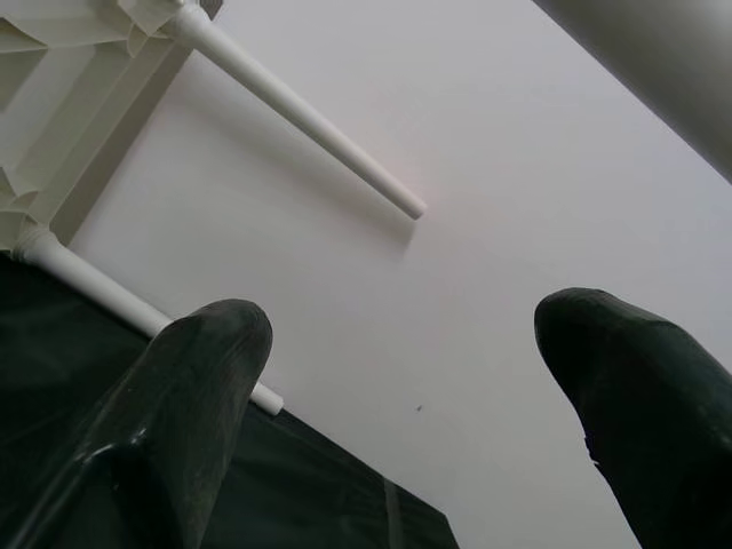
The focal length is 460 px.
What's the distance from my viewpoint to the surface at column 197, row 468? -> about 0.068 m
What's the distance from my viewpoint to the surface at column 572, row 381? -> about 0.091 m
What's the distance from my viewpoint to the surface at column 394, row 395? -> about 0.614 m
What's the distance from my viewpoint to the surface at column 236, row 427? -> about 0.087 m
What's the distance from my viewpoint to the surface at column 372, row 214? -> about 0.610 m
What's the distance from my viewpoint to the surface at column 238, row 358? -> about 0.082 m
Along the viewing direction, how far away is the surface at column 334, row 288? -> about 0.616 m
